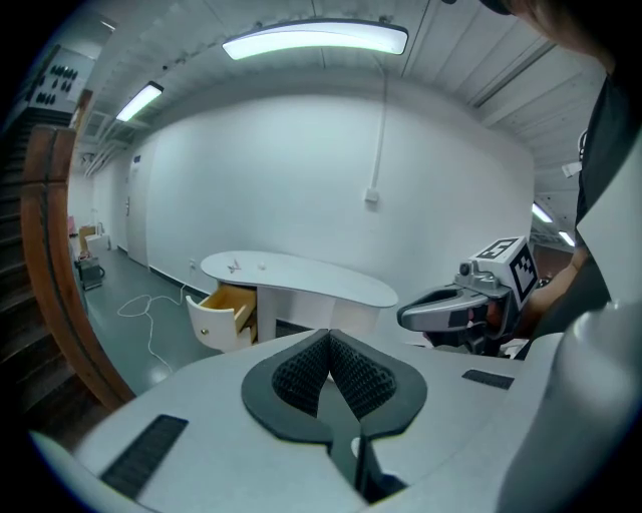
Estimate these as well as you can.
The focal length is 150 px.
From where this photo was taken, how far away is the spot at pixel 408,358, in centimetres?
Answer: 6.0 cm
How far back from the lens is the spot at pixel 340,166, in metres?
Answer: 1.071 m
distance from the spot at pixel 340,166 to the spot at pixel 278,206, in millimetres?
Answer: 592 mm
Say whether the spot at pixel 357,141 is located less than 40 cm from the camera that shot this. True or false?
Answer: False
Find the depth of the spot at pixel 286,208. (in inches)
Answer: 46.8 in
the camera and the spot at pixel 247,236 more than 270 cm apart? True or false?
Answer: False
